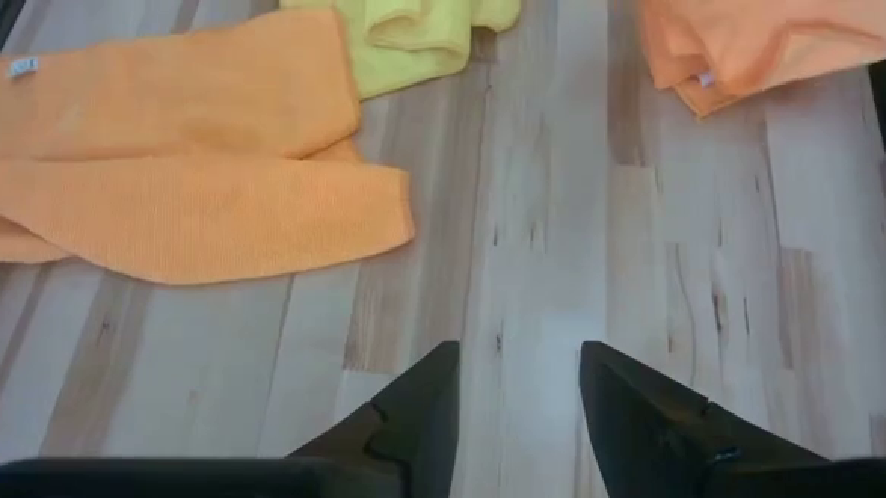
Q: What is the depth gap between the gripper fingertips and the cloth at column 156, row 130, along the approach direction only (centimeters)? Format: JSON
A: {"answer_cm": 29.5}
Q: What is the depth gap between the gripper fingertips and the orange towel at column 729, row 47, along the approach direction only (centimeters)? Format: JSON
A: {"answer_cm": 30.9}
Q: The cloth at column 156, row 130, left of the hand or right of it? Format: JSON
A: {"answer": "left"}
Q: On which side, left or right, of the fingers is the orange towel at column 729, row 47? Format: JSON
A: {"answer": "right"}
